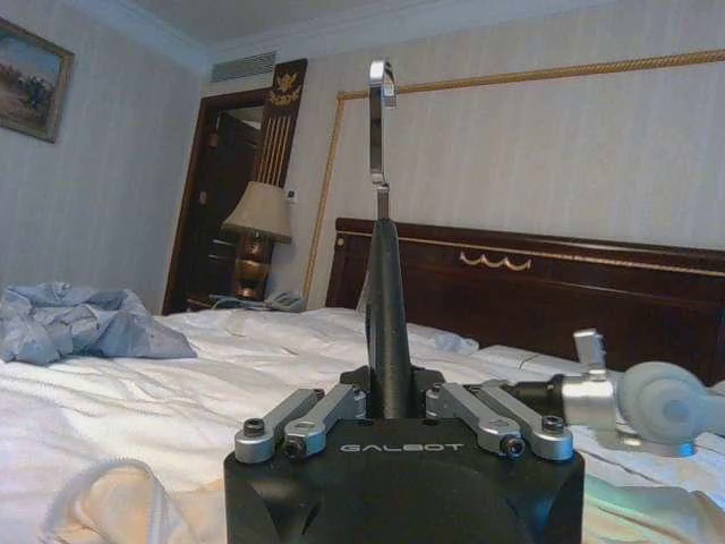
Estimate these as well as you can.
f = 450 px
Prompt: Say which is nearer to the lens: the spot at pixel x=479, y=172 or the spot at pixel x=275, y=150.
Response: The spot at pixel x=479, y=172 is closer to the camera.

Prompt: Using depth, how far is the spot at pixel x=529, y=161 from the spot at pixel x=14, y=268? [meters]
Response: I'd say 3.20 metres.

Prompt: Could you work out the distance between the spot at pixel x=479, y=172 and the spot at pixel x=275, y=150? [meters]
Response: They're about 1.51 metres apart.

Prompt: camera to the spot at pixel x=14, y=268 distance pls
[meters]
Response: It's about 2.88 metres away.

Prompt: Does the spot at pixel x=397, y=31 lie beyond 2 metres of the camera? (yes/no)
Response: yes

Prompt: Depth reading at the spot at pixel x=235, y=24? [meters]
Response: Its depth is about 3.23 metres.

